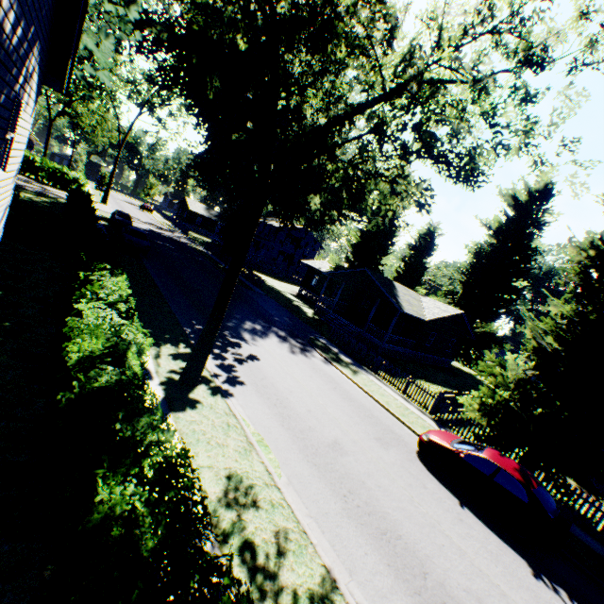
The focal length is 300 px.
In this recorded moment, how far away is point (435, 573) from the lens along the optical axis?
6.99 m

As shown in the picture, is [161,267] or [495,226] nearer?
[161,267]

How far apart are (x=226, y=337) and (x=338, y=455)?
8.33m

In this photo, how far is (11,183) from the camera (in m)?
7.32

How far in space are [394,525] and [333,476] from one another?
6.27 feet

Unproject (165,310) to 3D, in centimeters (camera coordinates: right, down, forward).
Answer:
(-689, 45, 1526)

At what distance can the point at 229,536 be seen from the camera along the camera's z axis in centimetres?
569

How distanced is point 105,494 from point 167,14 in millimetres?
39587

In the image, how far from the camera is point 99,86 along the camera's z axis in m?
38.3

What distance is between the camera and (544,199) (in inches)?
1390

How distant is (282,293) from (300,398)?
83.6 ft

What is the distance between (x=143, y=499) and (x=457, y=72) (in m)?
11.2

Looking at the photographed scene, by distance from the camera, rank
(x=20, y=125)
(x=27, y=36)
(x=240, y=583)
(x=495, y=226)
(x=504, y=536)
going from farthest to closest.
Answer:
(x=495, y=226) → (x=504, y=536) → (x=20, y=125) → (x=27, y=36) → (x=240, y=583)

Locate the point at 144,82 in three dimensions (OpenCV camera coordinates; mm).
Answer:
(-22178, -30970, 42625)

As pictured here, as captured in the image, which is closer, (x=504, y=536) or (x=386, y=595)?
(x=386, y=595)

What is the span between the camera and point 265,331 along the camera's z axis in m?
19.3

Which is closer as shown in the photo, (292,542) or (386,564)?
(292,542)

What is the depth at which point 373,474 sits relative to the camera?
963cm

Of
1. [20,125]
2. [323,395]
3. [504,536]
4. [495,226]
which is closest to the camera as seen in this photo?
[20,125]

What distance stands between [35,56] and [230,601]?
9.44 m

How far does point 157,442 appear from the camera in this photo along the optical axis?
459 centimetres

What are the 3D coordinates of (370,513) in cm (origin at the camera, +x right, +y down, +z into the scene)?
(180, 556, 793)

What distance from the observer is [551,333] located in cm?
1380
